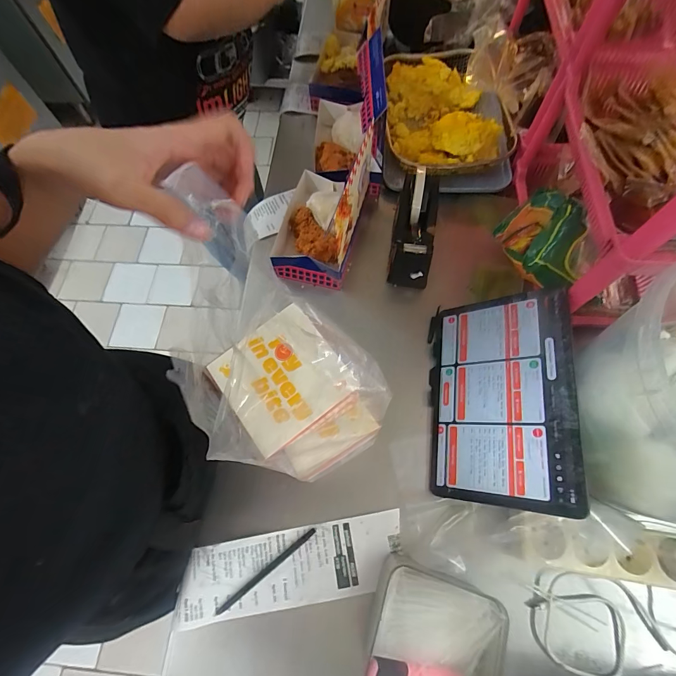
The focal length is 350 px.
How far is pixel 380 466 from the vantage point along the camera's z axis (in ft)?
1.484

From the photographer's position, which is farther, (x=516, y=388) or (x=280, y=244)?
(x=280, y=244)

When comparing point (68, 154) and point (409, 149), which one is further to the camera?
point (409, 149)

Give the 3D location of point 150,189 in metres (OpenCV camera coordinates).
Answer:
(-0.115, -0.091, 0.217)

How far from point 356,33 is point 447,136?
320 mm

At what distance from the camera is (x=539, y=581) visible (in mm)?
401

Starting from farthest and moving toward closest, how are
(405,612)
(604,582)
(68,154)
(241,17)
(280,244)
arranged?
(241,17) → (280,244) → (604,582) → (405,612) → (68,154)

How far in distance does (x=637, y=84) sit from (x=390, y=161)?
1.105 ft

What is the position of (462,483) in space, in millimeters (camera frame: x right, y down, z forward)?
(146, 170, 415)

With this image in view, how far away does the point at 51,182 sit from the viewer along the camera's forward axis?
241mm

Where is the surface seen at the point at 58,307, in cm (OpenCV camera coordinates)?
(-18.9, -2.1, 23.9)

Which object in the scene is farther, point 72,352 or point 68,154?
point 72,352

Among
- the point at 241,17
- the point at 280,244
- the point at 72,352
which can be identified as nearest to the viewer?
the point at 72,352

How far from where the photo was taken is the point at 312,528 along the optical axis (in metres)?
0.429

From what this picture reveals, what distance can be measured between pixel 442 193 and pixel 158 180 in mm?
504

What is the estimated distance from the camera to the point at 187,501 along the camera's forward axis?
334mm

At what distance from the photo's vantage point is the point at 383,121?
504mm

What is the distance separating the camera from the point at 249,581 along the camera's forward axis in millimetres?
410

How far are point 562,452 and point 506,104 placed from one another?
0.535 m

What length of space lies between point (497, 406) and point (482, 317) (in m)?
0.124

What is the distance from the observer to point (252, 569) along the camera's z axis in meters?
0.413

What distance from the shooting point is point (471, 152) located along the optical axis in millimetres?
571

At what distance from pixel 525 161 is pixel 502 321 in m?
0.292
